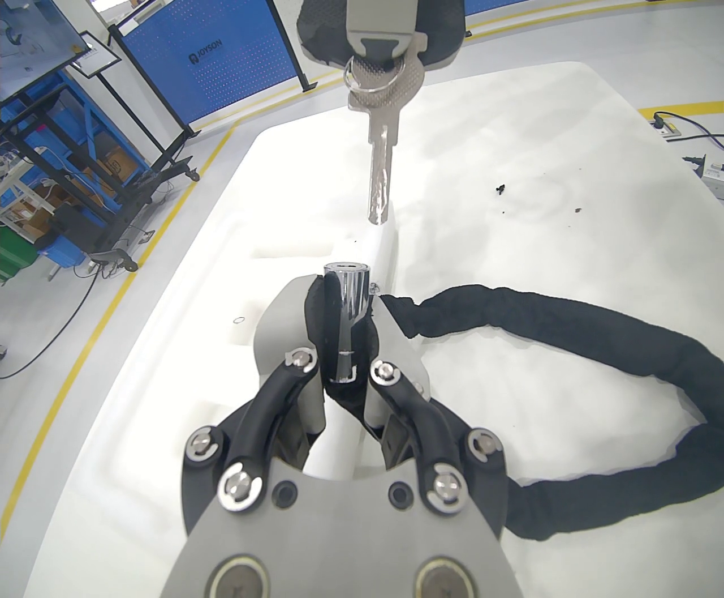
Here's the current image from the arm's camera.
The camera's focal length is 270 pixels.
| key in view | yes |
